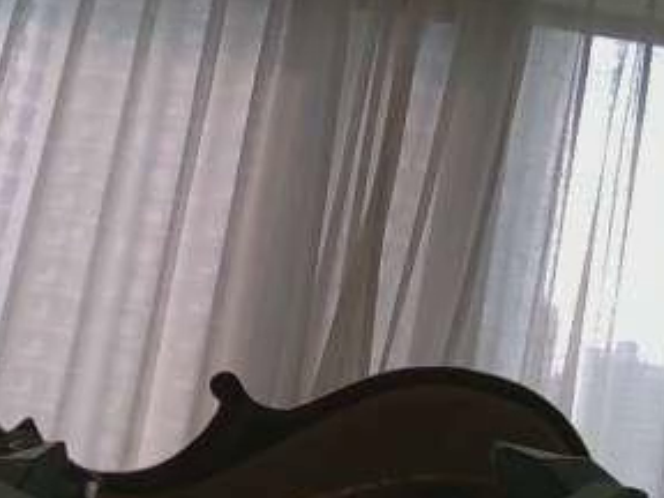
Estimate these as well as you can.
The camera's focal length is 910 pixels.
Let me know the depth of point [61, 107]. 2.61 metres
Let me know the depth of point [473, 114]. 2.64 metres
Let me know the depth of point [478, 42]. 2.68 metres
Let me know the depth of point [213, 176]. 2.58 metres
Let me know the depth of point [582, 291]. 2.56 metres
Let me know the depth of point [450, 68]. 2.66 metres
For the log: distance between point [478, 42] and point [406, 423]? 1.30 metres
